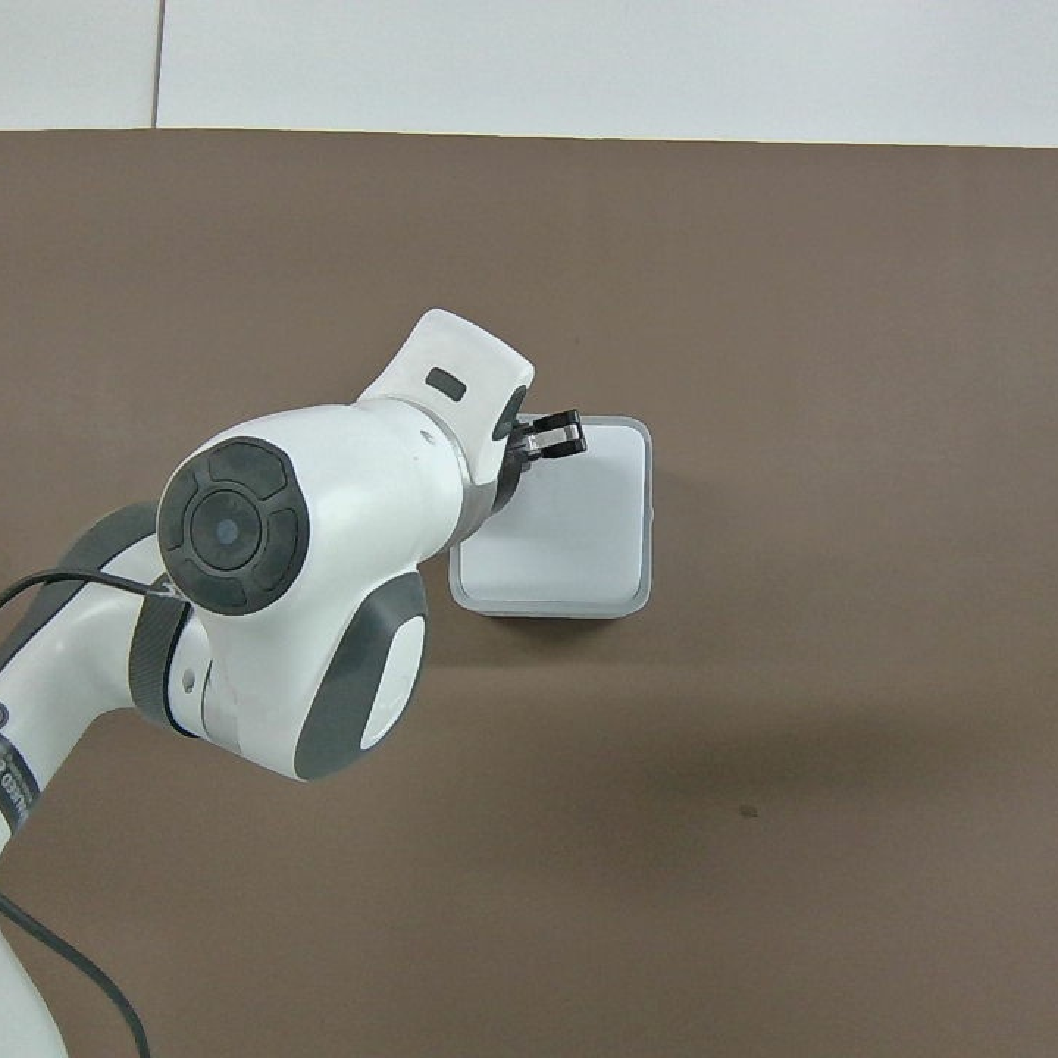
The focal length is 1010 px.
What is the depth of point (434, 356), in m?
0.529
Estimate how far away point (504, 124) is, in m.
0.933
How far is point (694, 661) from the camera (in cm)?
86.3
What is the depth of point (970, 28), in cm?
96.5
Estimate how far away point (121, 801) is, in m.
0.836
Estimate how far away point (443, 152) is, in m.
0.927
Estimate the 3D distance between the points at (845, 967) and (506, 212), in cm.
72.0
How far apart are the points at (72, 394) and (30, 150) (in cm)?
24.0
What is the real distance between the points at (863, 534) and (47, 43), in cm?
87.8
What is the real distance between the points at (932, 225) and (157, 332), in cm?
70.8
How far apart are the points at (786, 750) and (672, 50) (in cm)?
65.3
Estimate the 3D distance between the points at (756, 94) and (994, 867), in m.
0.722
